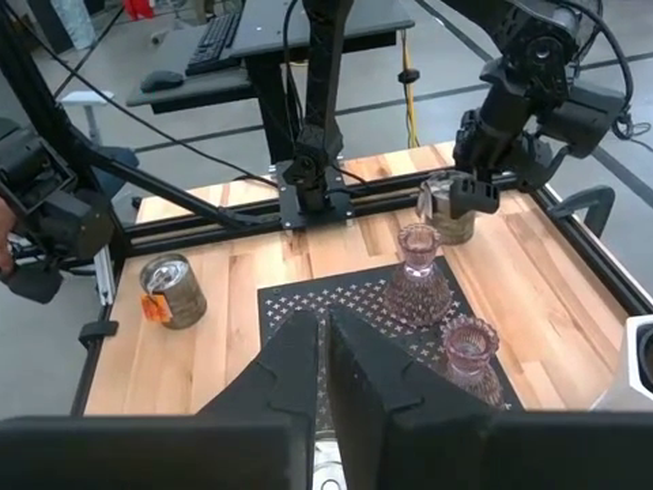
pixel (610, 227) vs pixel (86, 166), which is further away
pixel (610, 227)
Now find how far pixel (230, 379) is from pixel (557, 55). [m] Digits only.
0.533
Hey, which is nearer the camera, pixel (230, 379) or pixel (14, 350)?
pixel (230, 379)
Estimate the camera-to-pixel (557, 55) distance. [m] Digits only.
0.480
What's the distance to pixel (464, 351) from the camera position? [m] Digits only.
0.336
